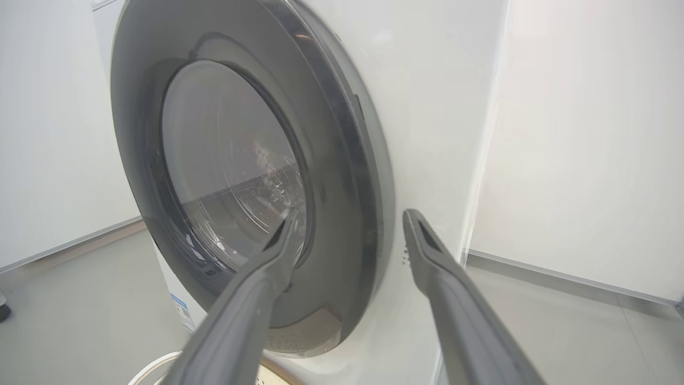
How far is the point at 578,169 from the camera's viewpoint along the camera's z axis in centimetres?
54.9

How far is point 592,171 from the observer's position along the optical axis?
545mm

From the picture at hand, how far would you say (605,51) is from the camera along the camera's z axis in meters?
0.460

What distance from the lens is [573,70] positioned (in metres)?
0.494

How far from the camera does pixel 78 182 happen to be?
0.811 meters

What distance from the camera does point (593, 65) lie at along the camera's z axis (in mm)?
476

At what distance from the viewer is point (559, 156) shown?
0.555 m

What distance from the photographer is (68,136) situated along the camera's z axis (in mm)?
773

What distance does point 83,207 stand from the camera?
830mm
